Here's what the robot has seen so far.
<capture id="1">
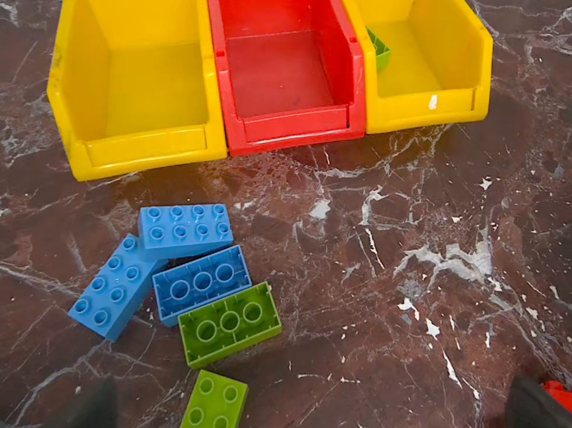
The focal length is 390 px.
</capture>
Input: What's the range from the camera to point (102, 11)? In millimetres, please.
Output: 381
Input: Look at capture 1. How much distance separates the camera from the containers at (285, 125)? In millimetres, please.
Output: 330
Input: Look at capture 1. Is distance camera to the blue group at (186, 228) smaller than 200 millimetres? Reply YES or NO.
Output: NO
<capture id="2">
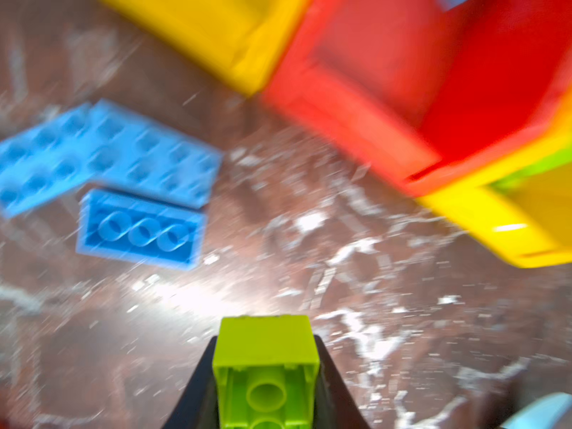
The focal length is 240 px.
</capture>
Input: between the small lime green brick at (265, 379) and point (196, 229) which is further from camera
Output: point (196, 229)
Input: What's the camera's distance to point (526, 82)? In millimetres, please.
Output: 130
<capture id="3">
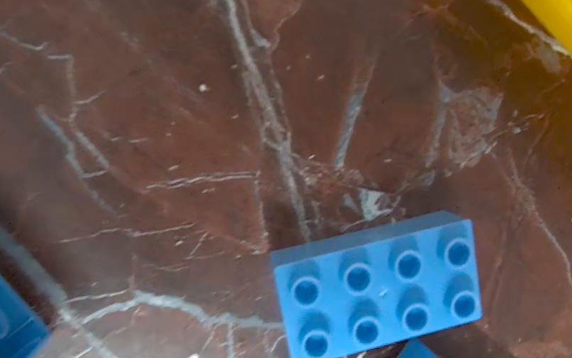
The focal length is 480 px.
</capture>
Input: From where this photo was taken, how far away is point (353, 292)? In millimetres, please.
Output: 141
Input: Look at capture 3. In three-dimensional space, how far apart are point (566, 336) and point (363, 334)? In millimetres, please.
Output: 91
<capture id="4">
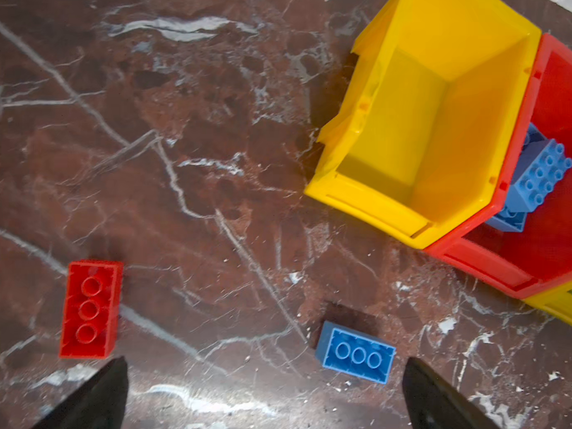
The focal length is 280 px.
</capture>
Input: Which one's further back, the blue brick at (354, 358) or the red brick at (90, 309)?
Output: blue brick
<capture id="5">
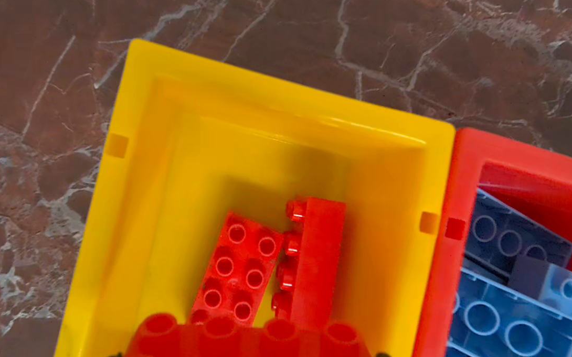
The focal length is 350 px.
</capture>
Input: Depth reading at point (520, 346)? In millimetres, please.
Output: 164
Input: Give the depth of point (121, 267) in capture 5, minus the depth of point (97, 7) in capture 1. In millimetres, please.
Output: -244
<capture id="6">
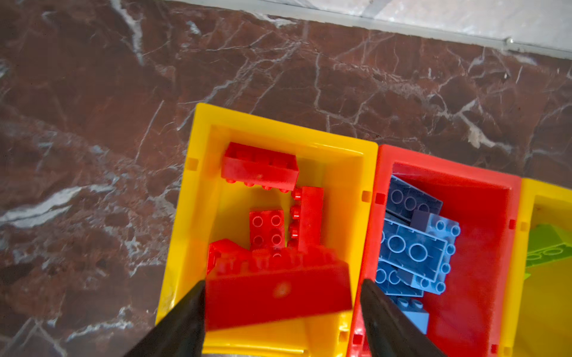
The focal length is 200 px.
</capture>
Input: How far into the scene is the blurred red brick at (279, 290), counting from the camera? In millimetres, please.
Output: 86
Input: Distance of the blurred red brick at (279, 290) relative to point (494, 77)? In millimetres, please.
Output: 336
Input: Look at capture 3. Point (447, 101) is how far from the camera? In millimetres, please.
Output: 164
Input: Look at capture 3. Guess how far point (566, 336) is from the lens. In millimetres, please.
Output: 178
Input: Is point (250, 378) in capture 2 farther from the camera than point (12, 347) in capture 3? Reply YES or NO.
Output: NO
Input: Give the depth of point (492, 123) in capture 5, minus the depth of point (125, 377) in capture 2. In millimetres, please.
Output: 53
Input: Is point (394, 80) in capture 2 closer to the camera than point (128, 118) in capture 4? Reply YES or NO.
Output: YES
